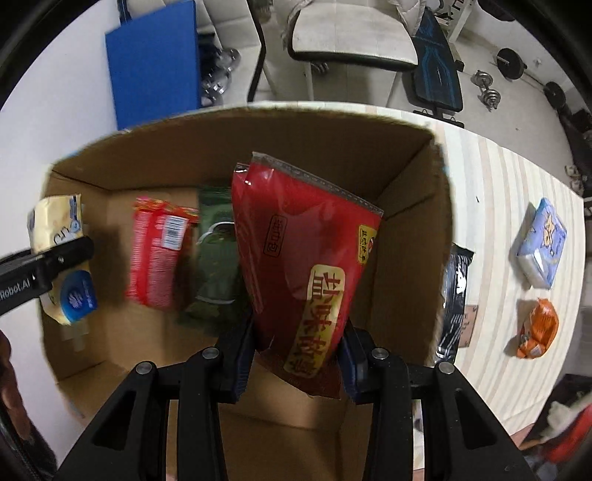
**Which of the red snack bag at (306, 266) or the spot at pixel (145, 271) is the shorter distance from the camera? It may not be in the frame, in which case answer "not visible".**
the red snack bag at (306, 266)

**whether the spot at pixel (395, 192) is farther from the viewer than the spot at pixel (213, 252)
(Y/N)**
N

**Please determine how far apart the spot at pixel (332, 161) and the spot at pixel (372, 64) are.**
68.9 centimetres

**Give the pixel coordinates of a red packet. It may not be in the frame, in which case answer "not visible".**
(158, 255)

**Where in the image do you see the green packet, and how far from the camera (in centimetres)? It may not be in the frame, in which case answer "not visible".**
(218, 266), 15.3 centimetres

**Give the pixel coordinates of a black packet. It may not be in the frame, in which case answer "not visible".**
(453, 296)

